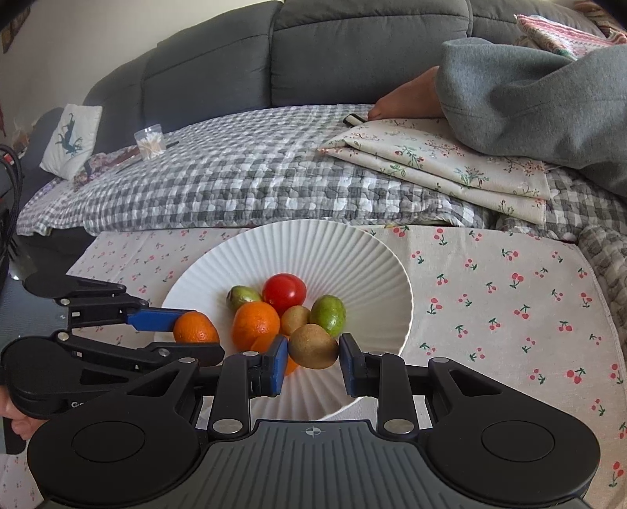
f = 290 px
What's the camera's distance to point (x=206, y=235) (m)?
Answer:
0.393 metres
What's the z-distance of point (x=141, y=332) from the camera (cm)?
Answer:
28.0 centimetres
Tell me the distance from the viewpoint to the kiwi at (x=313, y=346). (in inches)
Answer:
5.2 inches
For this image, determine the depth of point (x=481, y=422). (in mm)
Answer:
52 millimetres
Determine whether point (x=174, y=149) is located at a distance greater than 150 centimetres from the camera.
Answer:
no
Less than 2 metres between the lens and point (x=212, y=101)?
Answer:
yes
